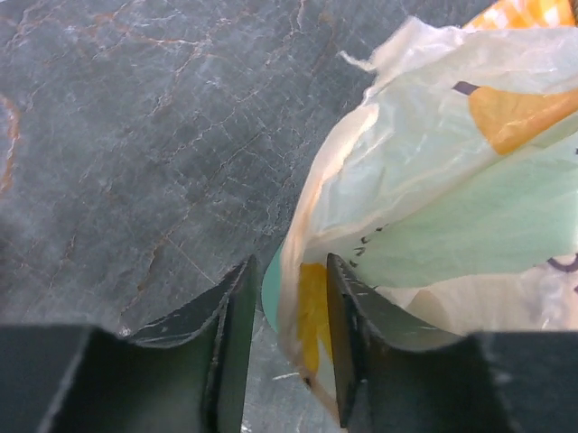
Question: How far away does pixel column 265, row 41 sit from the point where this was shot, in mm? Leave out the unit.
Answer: 340

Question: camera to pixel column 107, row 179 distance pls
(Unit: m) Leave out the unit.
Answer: 0.280

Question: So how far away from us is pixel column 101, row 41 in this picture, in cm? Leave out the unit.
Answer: 28.6

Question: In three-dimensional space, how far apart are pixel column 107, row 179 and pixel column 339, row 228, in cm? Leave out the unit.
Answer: 21.7

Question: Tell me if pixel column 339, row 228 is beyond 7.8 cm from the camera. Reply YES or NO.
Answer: YES

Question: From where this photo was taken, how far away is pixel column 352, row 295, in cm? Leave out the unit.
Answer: 9.8

